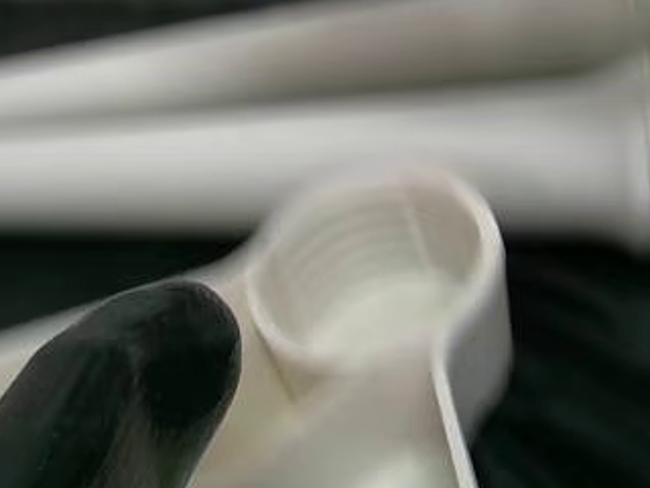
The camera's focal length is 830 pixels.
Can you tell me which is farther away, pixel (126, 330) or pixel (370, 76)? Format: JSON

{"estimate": "pixel (370, 76)"}

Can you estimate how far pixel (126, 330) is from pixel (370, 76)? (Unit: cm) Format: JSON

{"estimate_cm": 18.5}

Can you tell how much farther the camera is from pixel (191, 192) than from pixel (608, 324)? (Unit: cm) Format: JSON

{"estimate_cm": 3.1}

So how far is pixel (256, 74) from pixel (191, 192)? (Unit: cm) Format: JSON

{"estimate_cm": 5.5}

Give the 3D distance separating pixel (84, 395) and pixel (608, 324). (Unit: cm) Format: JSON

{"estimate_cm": 15.2}

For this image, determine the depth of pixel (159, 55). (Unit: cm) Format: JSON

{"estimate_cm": 27.0}

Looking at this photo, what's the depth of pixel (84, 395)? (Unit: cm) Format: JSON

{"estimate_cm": 7.3}

